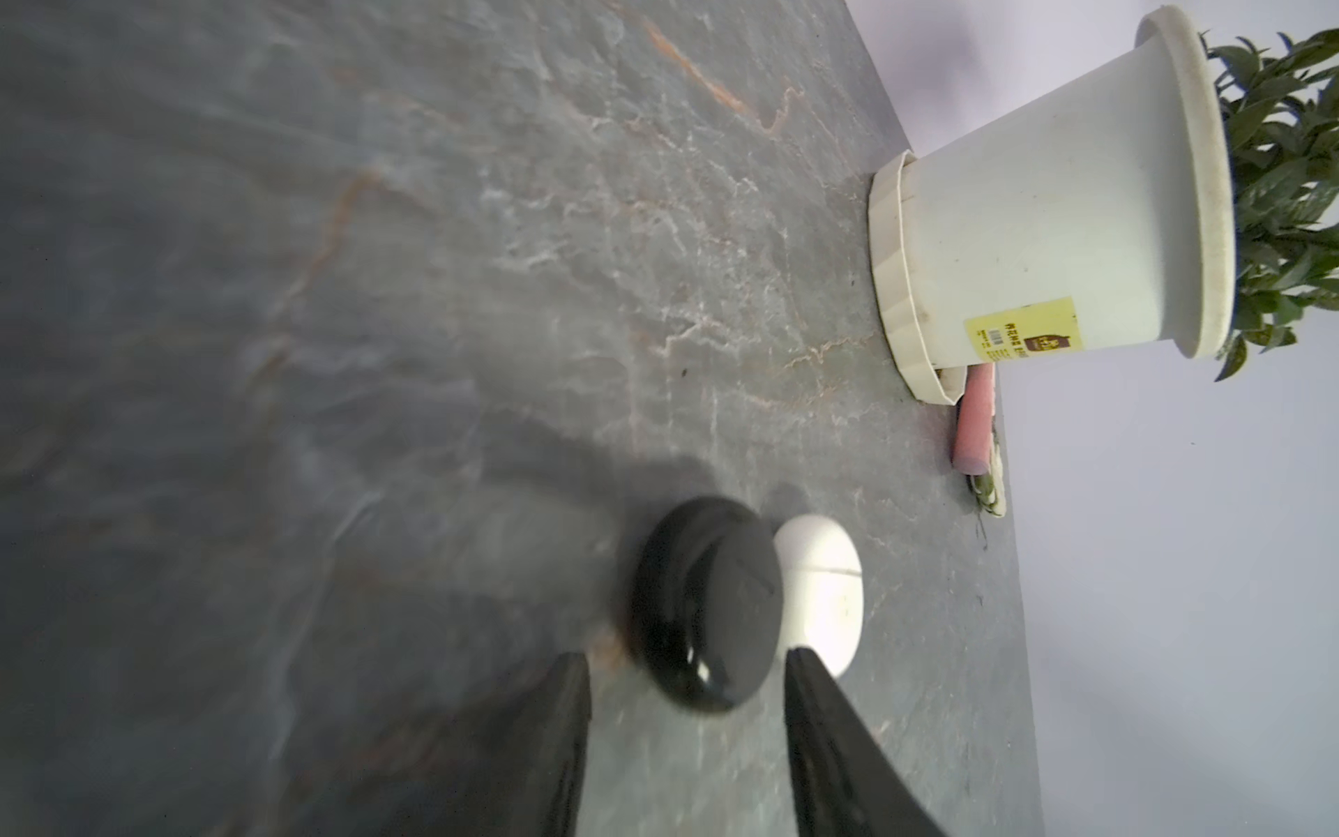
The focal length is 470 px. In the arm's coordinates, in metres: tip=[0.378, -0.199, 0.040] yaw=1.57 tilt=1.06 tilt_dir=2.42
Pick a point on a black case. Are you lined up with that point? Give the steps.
Black case: at (706, 601)
Going straight down, the gripper lands at: (608, 662)
Offset right in the picture ≈ 0.012 m
Offset up in the picture ≈ 0.013 m
Picture right, in the arm's axes = (cos(yaw), sin(yaw)) = (cos(1.57), sin(1.57)) = (0.001, 1.000)
Picture up, in the arm's axes = (-sin(yaw), cos(yaw)) = (-1.000, 0.001)
Move = offset right × picture right + offset up × picture up = 0.012 × (0.001, 1.000) + 0.013 × (-1.000, 0.001) = (-0.013, 0.012) m
Target = tip + move = (0.378, -0.199) + (-0.013, 0.012) = (0.365, -0.187) m
Distance to move = √((-0.013)² + 0.012²) = 0.018 m
Lined up (within 0.02 m)? 0.018 < 0.02, so yes
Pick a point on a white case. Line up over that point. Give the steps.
White case: at (822, 591)
Going straight down, the gripper lands at: (608, 662)
Offset right in the picture ≈ 0.070 m
Offset up in the picture ≈ 0.011 m
Picture right, in the arm's axes = (cos(yaw), sin(yaw)) = (cos(1.57), sin(1.57)) = (0.001, 1.000)
Picture up, in the arm's axes = (-sin(yaw), cos(yaw)) = (-1.000, 0.001)
Move = offset right × picture right + offset up × picture up = 0.070 × (0.001, 1.000) + 0.011 × (-1.000, 0.001) = (-0.011, 0.070) m
Target = tip + move = (0.378, -0.199) + (-0.011, 0.070) = (0.367, -0.129) m
Distance to move = √((-0.011)² + 0.070²) = 0.071 m
Lined up before the move (within 0.02 m)? 0.071 ≥ 0.02, so no
